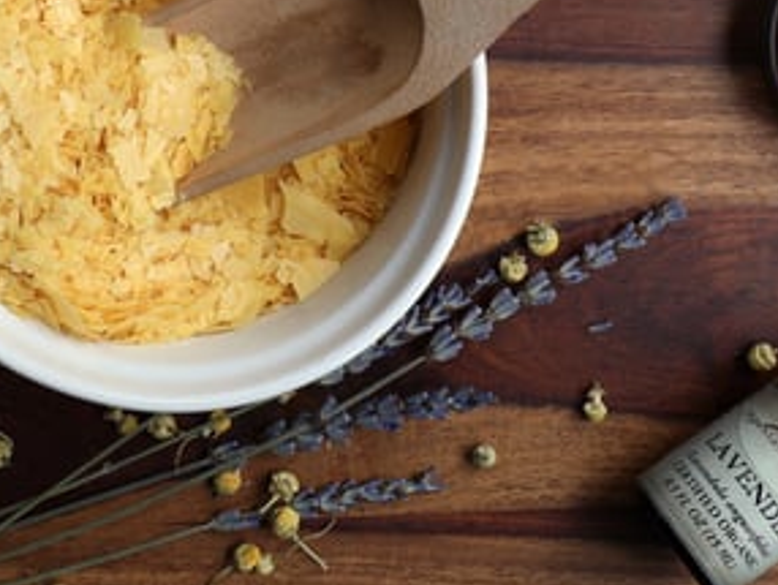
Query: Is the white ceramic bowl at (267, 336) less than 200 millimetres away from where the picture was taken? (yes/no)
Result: no
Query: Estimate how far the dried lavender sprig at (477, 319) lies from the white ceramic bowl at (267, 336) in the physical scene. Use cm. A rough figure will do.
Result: distance from the white ceramic bowl at (267, 336) to the dried lavender sprig at (477, 319) is roughly 6 centimetres
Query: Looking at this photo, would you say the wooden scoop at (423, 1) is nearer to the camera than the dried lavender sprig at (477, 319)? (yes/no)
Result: yes
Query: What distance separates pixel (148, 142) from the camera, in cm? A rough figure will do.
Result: Pixel (148, 142) has a depth from the camera of 37 centimetres.
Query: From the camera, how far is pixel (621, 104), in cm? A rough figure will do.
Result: The camera is separated from pixel (621, 104) by 42 centimetres.
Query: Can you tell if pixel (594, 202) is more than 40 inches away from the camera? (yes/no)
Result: no
